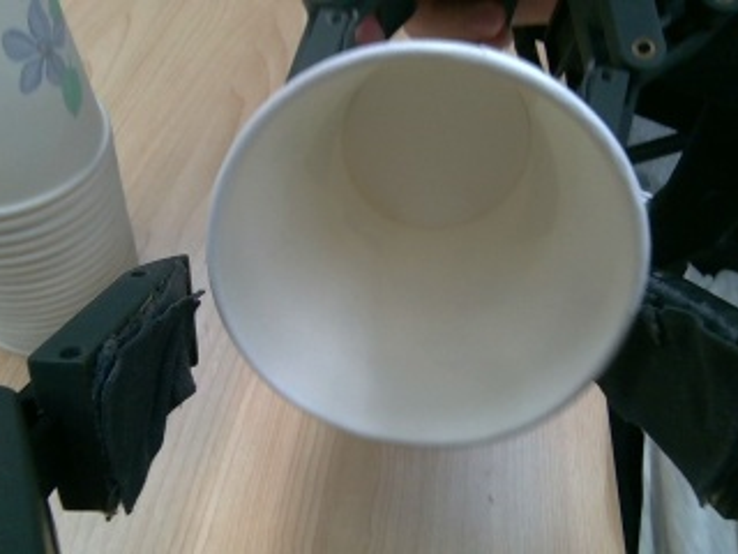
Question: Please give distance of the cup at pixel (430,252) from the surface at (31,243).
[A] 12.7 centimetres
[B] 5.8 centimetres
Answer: [A] 12.7 centimetres

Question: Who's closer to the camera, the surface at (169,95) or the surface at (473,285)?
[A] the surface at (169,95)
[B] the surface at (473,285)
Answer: [B] the surface at (473,285)

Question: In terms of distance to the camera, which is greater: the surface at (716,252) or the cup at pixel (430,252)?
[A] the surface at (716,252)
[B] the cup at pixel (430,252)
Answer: [A] the surface at (716,252)

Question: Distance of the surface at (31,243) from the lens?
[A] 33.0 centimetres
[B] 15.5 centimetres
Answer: [B] 15.5 centimetres

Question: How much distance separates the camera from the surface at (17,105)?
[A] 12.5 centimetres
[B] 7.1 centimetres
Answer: [A] 12.5 centimetres

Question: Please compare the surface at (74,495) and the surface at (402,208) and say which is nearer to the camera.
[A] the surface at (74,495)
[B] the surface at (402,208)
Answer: [A] the surface at (74,495)

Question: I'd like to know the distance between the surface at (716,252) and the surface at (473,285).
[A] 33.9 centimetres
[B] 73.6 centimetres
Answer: [A] 33.9 centimetres

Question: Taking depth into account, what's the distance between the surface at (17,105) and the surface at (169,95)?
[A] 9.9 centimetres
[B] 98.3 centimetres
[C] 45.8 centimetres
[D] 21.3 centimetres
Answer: [D] 21.3 centimetres

